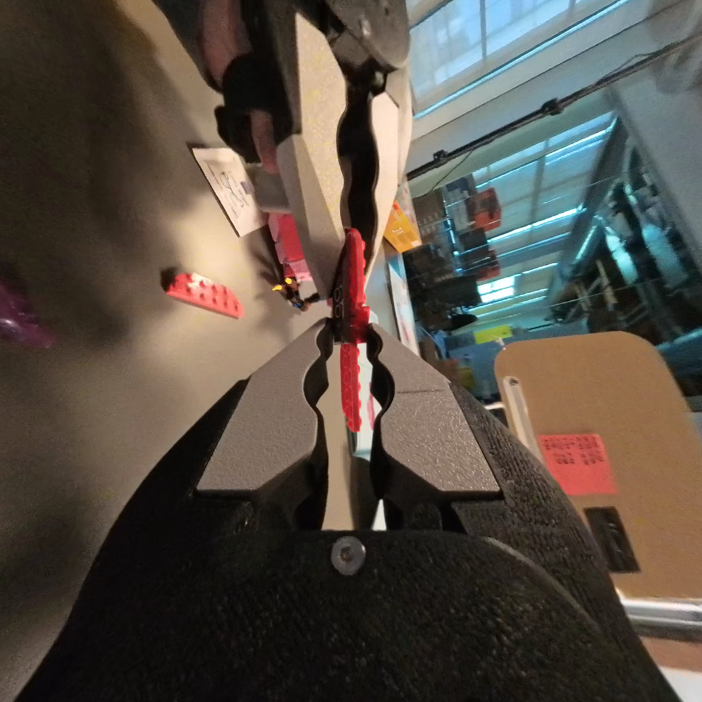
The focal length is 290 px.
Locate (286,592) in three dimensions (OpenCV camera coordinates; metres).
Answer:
(-0.010, 0.037, 0.046)

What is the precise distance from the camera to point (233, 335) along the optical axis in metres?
0.180

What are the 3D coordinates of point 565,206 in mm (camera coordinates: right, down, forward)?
(3451, -2333, 4740)

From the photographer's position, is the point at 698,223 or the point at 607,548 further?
the point at 698,223

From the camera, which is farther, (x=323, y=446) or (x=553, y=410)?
(x=553, y=410)

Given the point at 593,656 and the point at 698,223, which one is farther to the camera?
the point at 698,223

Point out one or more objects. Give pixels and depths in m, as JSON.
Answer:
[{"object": "loose red plate", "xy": [205, 290], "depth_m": 0.164}, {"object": "long red plate", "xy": [350, 383], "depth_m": 0.137}]

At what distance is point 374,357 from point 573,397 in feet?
1.540

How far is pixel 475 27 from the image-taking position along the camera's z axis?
2474 mm

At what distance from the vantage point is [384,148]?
0.145m

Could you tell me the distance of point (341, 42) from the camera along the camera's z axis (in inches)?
4.96

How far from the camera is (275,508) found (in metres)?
0.061

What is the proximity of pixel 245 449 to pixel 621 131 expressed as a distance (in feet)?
16.932

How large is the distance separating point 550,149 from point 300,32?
5.026 m

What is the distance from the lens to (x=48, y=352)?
0.102 m

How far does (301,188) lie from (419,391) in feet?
0.301

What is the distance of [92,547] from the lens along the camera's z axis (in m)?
0.101

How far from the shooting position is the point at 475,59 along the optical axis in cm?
269.1
